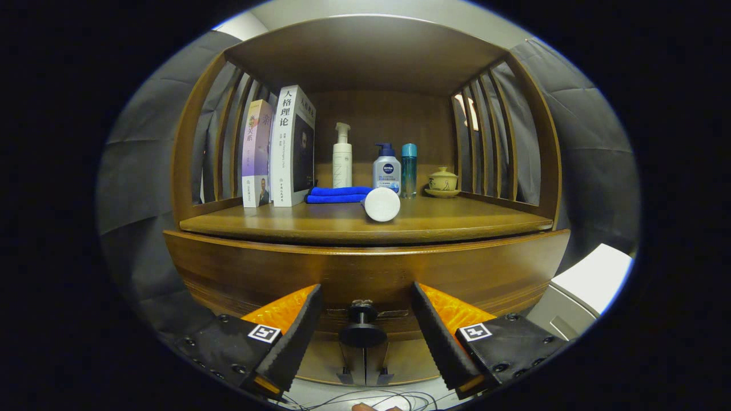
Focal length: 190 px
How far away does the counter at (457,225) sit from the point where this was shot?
About 175 millimeters.
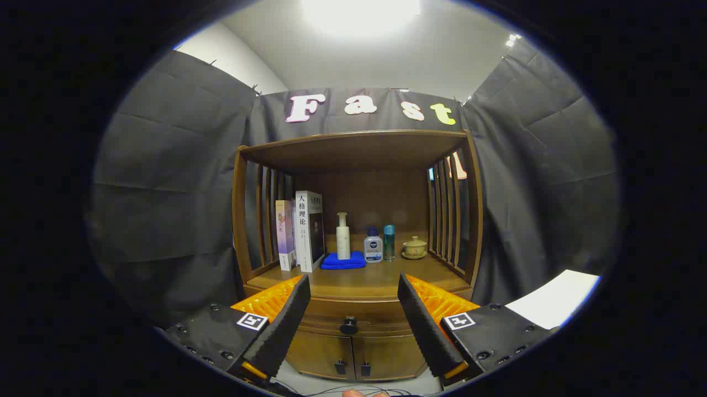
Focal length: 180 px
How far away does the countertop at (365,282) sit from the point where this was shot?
About 405 millimeters.
